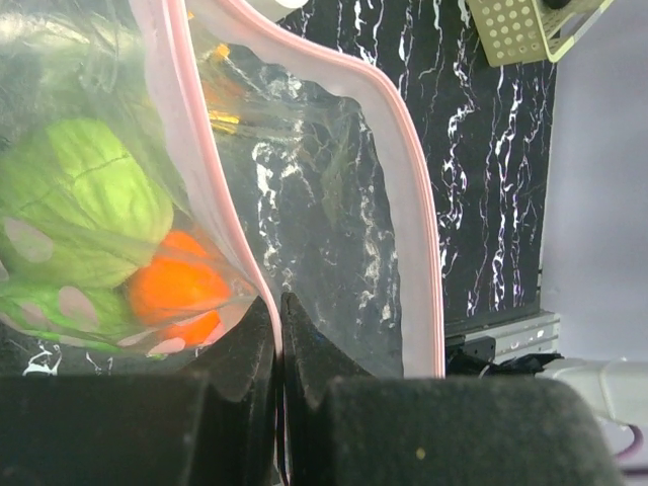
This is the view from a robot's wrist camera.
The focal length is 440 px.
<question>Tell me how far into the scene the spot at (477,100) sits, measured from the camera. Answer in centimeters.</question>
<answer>roughly 61.4 cm</answer>
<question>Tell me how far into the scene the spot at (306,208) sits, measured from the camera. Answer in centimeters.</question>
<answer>roughly 46.7 cm</answer>
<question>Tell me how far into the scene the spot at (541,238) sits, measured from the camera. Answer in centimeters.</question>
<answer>roughly 75.3 cm</answer>
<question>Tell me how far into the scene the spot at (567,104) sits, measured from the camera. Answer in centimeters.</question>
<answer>roughly 74.4 cm</answer>
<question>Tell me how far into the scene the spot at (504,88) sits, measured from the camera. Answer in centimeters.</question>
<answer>roughly 64.7 cm</answer>
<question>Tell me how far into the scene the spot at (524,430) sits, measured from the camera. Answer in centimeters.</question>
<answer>roughly 3.2 cm</answer>
